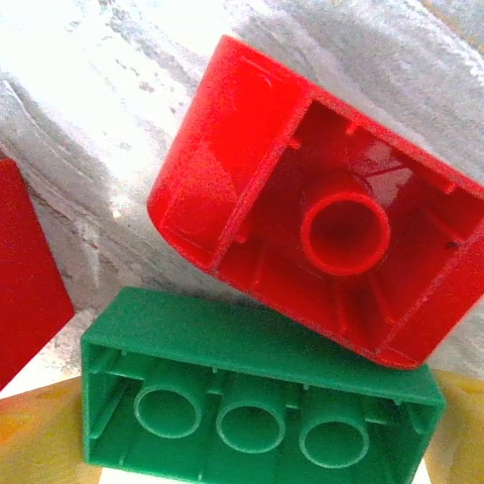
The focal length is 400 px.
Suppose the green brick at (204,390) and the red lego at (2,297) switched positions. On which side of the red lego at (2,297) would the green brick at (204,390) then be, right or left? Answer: left
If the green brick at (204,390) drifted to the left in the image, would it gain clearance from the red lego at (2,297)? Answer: no
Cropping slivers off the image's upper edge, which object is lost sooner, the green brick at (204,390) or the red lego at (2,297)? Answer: the red lego
